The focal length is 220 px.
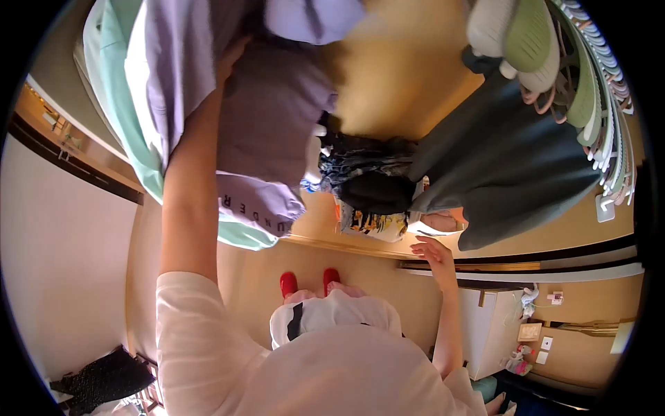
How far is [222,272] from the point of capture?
118.4 cm

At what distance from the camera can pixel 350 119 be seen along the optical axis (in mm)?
856

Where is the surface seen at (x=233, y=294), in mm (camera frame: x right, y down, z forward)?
(-550, 496, 1162)

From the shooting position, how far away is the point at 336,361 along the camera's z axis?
234 millimetres

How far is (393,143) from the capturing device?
917mm

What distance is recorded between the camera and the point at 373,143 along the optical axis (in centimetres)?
94.4

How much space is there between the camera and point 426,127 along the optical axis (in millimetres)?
773

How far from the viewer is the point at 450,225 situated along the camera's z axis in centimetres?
80.5

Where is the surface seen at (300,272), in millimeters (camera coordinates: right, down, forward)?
(-159, 403, 1430)

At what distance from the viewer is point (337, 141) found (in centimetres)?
90.5

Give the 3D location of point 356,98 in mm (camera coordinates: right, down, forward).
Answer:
(126, -450, 747)

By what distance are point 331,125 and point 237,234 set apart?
0.652 meters

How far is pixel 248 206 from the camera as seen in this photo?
354 millimetres

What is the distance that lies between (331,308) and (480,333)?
3.541 ft
